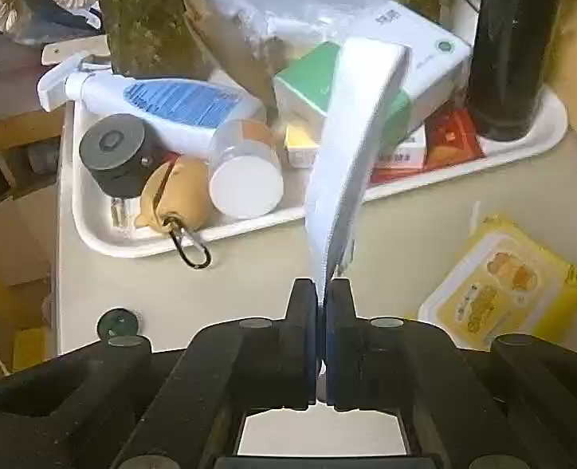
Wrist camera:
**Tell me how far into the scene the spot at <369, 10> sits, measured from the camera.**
47.0 cm.

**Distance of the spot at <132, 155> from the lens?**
44.6 cm.

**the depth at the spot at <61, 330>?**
41.0 cm.

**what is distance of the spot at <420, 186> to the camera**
46.8 cm.

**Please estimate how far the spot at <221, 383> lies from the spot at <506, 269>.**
31.2 cm.

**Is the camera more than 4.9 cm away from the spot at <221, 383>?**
Yes.

